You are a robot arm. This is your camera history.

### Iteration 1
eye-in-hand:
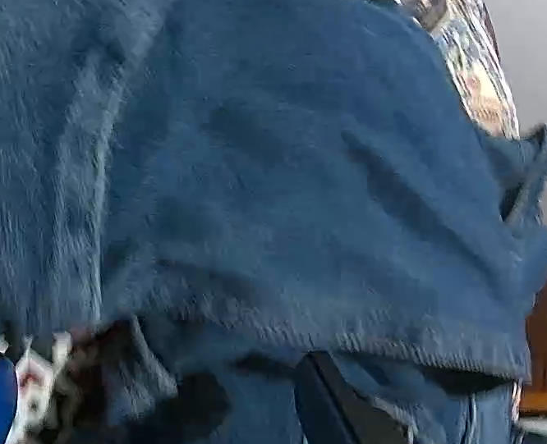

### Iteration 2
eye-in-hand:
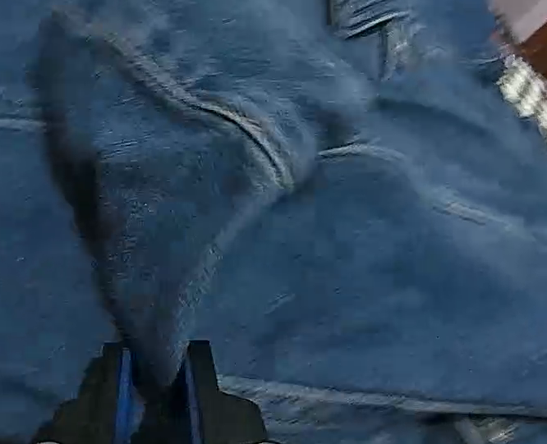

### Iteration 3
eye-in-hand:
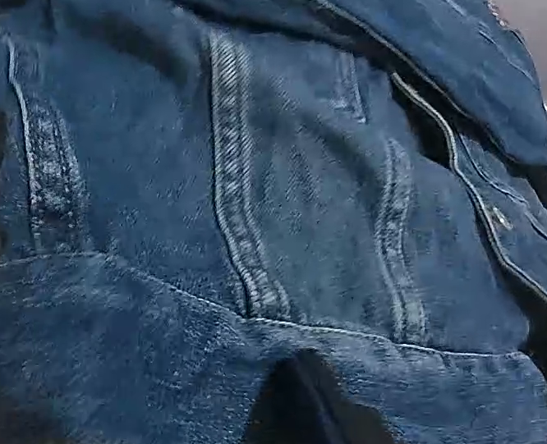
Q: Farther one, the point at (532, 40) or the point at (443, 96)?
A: The point at (532, 40)
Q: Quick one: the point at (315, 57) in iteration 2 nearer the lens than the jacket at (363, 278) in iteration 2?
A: No
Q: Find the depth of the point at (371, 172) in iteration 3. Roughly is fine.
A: 7 in
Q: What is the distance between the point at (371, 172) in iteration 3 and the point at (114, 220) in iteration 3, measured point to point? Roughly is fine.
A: 4 in
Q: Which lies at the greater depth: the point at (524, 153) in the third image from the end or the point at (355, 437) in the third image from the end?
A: The point at (524, 153) in the third image from the end
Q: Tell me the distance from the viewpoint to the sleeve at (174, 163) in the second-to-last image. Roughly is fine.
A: 6 in
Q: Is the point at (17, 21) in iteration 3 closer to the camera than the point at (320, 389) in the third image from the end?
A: No
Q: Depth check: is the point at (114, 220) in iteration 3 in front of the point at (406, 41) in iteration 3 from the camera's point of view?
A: Yes
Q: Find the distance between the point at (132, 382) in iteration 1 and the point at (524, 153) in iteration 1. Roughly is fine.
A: 12 in
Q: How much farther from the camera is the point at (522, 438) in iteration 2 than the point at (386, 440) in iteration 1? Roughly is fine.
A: 3 in
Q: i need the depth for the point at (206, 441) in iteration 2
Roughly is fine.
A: 3 in
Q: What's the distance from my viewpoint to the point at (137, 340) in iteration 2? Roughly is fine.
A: 5 in
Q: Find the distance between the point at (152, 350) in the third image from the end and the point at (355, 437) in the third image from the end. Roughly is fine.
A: 2 in
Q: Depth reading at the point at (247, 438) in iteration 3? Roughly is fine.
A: 4 in
